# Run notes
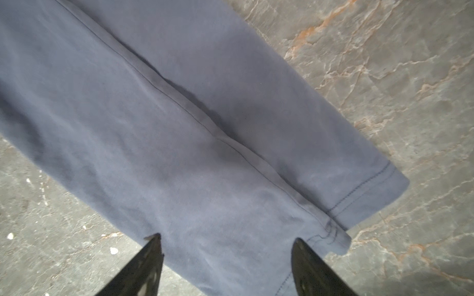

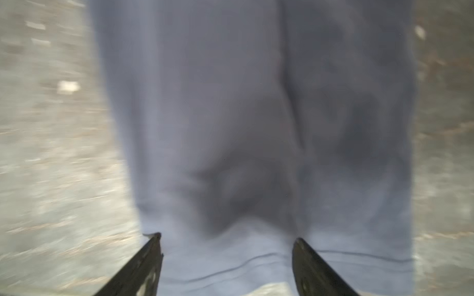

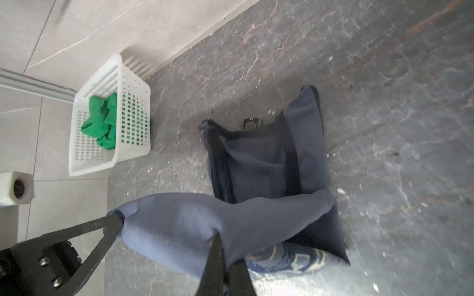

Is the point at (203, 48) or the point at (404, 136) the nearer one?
The point at (404, 136)
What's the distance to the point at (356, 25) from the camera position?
Around 24.5 cm
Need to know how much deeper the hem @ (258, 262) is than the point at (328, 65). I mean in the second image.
Around 3.0 cm
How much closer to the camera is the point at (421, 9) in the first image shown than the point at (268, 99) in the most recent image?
16.1 cm
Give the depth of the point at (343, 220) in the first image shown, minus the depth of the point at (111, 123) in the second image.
2.9 cm
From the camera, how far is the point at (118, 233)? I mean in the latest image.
Around 19.1 cm
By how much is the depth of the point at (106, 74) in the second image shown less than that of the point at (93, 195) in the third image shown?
49.1 cm
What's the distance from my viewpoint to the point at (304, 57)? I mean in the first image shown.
Around 14.6 cm
